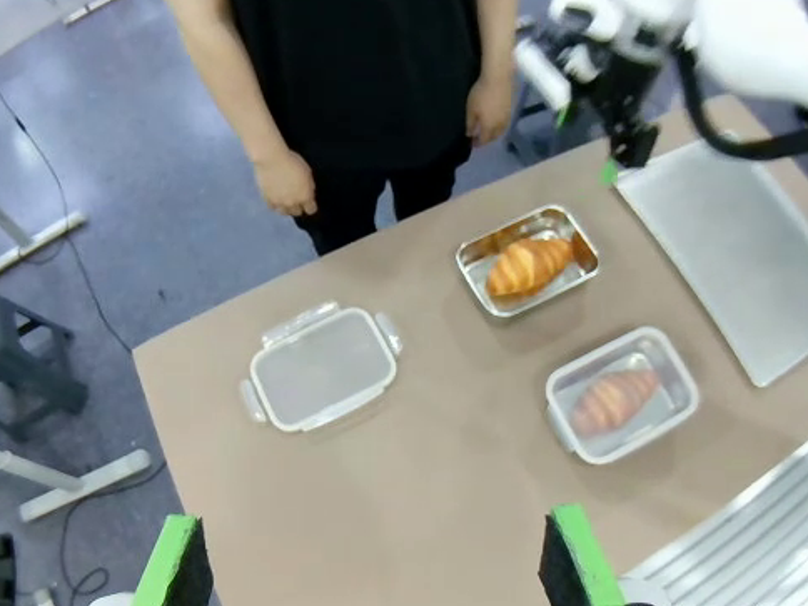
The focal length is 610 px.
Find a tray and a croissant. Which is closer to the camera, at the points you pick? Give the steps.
Tray: pixel (550, 222), depth ≈ 86.2 cm
Croissant: pixel (616, 398), depth ≈ 74.8 cm
Compare the depths: 74.8 < 86.2
Answer: croissant
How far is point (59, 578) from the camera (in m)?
1.636
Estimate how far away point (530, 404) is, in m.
0.796
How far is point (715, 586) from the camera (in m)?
0.801
